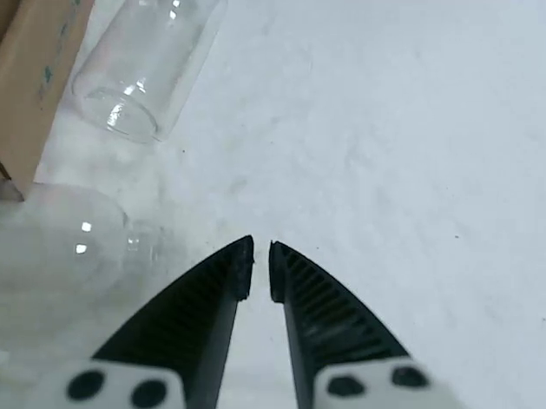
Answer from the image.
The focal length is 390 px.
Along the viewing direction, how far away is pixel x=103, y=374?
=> roughly 3.0 inches
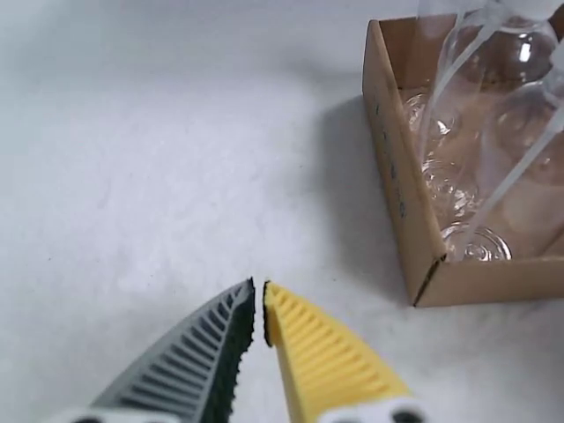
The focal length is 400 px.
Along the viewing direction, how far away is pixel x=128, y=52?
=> roughly 14.4 inches
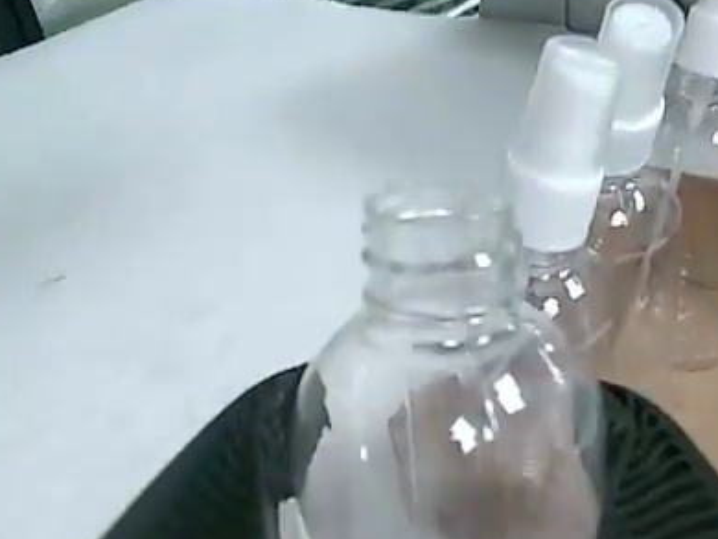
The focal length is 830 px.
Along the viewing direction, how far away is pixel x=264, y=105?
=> roughly 19.7 inches
